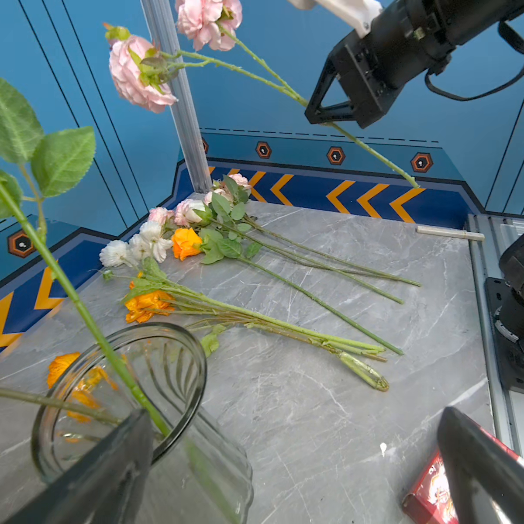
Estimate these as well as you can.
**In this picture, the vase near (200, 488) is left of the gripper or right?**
That's left.

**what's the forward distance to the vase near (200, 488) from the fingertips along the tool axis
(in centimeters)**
Roughly 6.4 centimetres ahead of the tips.

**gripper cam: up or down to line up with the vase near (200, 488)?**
It's down.

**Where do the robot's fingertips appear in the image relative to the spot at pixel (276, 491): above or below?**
In the image, the robot's fingertips are above the spot at pixel (276, 491).

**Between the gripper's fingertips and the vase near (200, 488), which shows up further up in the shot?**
In the shot, the gripper's fingertips appear further up.

